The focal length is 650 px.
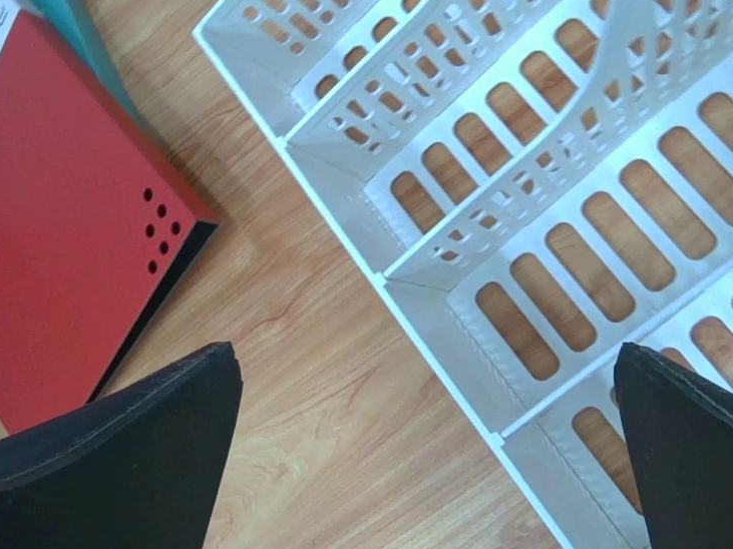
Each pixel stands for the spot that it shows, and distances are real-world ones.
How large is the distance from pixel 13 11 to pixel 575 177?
38.7cm

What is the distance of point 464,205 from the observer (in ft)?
0.844

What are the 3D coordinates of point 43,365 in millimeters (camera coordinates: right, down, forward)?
(-213, 61, 450)

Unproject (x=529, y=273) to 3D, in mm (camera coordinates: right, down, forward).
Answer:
(86, 0, 332)

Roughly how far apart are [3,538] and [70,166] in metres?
0.397

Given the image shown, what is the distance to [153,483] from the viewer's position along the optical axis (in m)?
0.108

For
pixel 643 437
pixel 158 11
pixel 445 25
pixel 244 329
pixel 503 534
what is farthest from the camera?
pixel 158 11

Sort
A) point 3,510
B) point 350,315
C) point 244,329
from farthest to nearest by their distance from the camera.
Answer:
point 244,329, point 350,315, point 3,510

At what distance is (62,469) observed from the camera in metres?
0.083

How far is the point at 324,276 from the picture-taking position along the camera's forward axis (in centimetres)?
38.4

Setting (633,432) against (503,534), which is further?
(503,534)

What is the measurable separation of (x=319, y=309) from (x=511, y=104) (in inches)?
6.26

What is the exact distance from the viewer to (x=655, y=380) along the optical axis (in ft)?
0.384

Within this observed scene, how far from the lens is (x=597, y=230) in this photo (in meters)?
0.319

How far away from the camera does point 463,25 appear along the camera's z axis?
0.319 metres

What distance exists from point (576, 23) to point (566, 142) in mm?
101

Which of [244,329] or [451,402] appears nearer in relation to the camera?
[451,402]

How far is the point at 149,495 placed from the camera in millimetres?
106

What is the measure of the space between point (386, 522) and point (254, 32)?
0.891 ft

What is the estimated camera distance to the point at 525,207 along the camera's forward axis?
1.010 ft

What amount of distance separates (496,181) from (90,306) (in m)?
0.285

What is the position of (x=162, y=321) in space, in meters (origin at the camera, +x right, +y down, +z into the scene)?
(-0.130, 0.031, 0.434)
